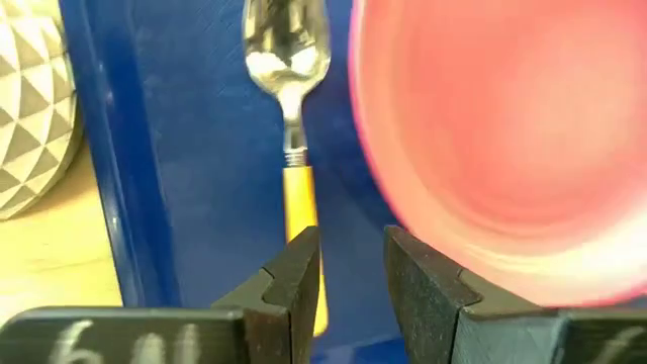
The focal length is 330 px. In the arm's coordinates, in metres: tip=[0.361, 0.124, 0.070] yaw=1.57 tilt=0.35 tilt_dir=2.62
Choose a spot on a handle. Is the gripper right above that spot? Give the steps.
Handle: pixel (297, 175)
Going straight down, the gripper lands at: (320, 212)
Error right in the image ≈ -0.014 m
Error up in the image ≈ 0.021 m
Image right, in the arm's axes = (cos(yaw), sin(yaw)) = (cos(1.57), sin(1.57)) = (0.001, 1.000)
Image up, in the arm's axes = (-sin(yaw), cos(yaw)) = (-1.000, 0.001)
Move = error right * image right + error up * image up = -0.014 * (0.001, 1.000) + 0.021 * (-1.000, 0.001) = (-0.021, -0.014) m
Target = tip + move = (0.361, 0.124) + (-0.021, -0.014) = (0.340, 0.110) m
Length of the move = sqrt((-0.021)^2 + (-0.014)^2) = 0.025 m
Lined up (within 0.02 m)? 0.025 >= 0.02, so no
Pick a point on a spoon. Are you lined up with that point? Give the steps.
Spoon: pixel (286, 33)
Going straight down, the gripper lands at: (320, 212)
Error right in the image ≈ -0.019 m
Error up in the image ≈ 0.090 m
Image right, in the arm's axes = (cos(yaw), sin(yaw)) = (cos(1.57), sin(1.57)) = (0.001, 1.000)
Image up, in the arm's axes = (-sin(yaw), cos(yaw)) = (-1.000, 0.001)
Move = error right * image right + error up * image up = -0.019 * (0.001, 1.000) + 0.090 * (-1.000, 0.001) = (-0.090, -0.019) m
Target = tip + move = (0.361, 0.124) + (-0.090, -0.019) = (0.271, 0.105) m
Length of the move = sqrt((-0.090)^2 + (-0.019)^2) = 0.092 m
Lined up (within 0.02 m)? 0.092 >= 0.02, so no
